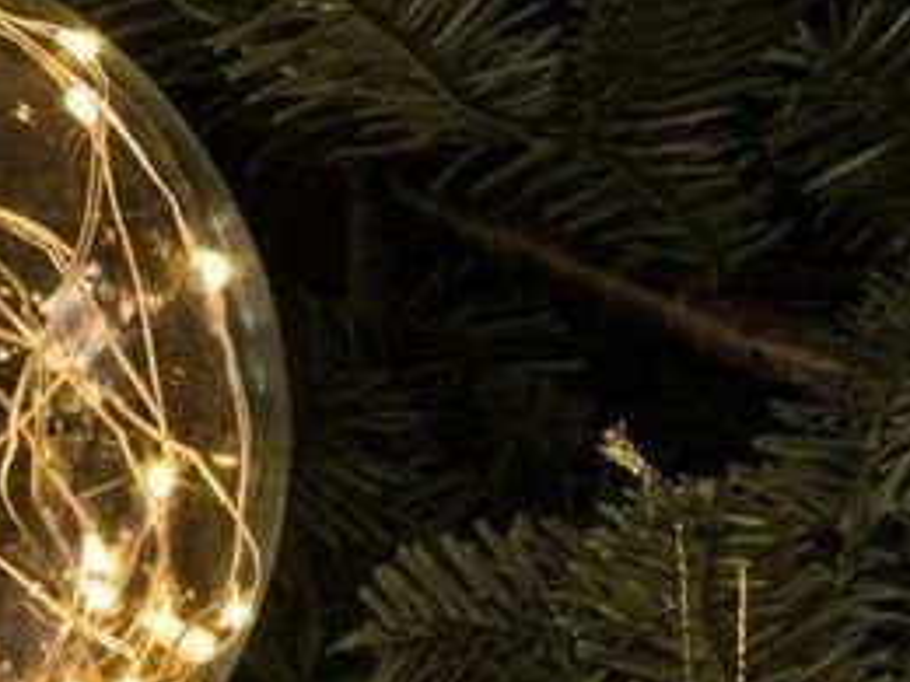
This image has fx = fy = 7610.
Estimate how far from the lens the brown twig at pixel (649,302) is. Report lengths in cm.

84.3cm

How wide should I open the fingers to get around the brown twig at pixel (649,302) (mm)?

4mm

